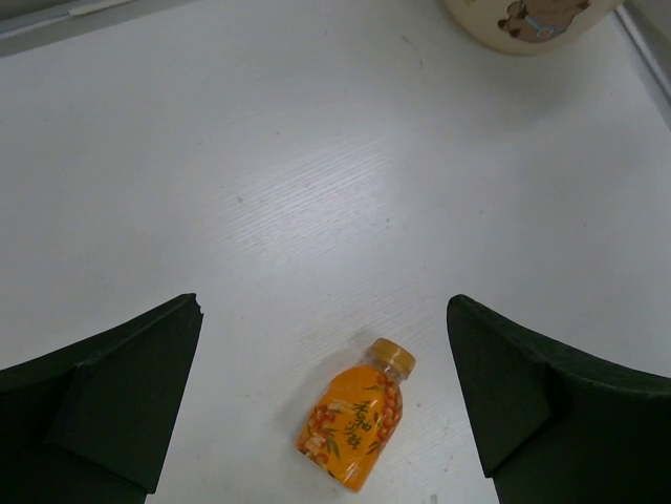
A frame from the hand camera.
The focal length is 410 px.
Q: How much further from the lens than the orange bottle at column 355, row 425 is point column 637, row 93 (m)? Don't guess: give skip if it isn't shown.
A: about 0.180 m
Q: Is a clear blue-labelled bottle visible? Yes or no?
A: no
